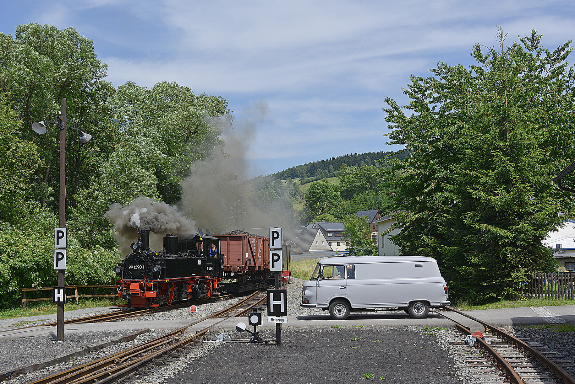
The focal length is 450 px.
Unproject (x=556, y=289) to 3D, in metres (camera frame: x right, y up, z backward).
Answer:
(10.78, -3.92, -17.98)

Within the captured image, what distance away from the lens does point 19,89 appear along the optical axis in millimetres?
29141

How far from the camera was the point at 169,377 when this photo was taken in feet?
26.9

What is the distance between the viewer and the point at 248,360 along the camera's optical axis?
950 centimetres

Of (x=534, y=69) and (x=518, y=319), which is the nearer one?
(x=518, y=319)

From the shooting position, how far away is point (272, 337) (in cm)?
1209

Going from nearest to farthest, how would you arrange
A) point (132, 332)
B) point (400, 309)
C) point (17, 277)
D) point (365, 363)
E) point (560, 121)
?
point (365, 363)
point (132, 332)
point (400, 309)
point (17, 277)
point (560, 121)

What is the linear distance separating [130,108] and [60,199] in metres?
25.5

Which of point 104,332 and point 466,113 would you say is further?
point 466,113

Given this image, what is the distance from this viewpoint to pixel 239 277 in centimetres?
2517

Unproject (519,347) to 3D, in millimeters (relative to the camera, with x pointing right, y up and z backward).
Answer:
(5209, -3500, -10078)

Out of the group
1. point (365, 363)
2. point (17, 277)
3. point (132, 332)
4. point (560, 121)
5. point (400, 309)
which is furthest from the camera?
point (560, 121)

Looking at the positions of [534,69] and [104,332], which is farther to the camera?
[534,69]

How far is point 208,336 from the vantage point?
12.3m

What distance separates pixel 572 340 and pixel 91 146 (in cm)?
3485

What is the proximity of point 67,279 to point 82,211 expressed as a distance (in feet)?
31.4

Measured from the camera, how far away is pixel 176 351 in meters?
10.2

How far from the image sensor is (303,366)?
8.91 meters

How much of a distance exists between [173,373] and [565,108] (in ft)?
76.3

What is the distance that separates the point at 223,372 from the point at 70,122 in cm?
2812

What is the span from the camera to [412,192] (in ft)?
82.7

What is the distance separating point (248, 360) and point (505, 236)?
494 inches

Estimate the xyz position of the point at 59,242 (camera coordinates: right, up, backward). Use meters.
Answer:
(-6.15, -1.35, -12.08)
